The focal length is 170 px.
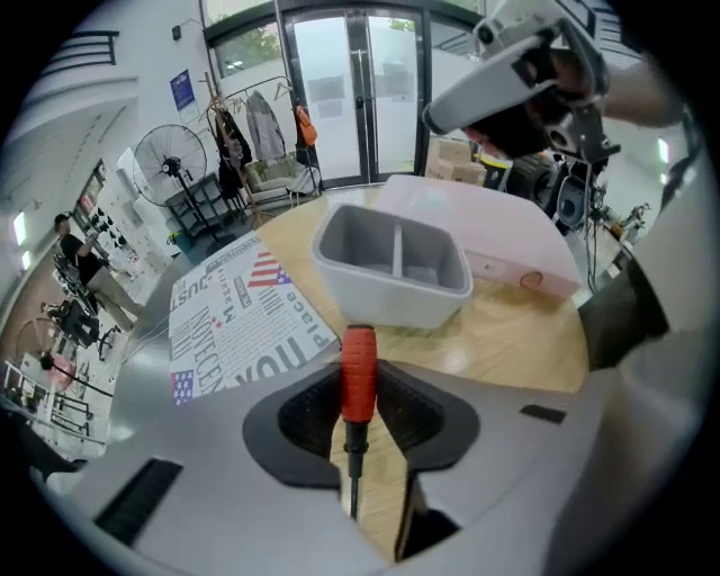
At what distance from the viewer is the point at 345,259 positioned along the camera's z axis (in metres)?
0.20

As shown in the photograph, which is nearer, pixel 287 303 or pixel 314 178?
pixel 287 303

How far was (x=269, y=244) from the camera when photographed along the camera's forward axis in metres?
0.29

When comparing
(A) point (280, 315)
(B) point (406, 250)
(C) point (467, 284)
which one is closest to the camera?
(C) point (467, 284)

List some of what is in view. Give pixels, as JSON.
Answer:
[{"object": "grey two-compartment container", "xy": [394, 263]}]

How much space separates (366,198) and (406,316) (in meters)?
0.32

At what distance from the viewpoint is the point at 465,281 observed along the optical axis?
12.0cm

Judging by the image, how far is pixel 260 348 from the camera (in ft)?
0.44

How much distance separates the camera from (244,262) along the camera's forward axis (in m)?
0.21

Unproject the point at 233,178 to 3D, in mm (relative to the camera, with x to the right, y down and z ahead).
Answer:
(-1487, -1250, 1568)

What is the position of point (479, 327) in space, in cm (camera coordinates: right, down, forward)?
(13.1, 4.9, 15.6)

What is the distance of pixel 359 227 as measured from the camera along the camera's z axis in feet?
0.60

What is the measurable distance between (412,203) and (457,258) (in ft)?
0.51

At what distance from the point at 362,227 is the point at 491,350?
18.8cm

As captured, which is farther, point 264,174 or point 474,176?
point 264,174

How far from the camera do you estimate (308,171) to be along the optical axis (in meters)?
1.90

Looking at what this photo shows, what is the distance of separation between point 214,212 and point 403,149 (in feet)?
8.65

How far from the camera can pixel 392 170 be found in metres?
2.19
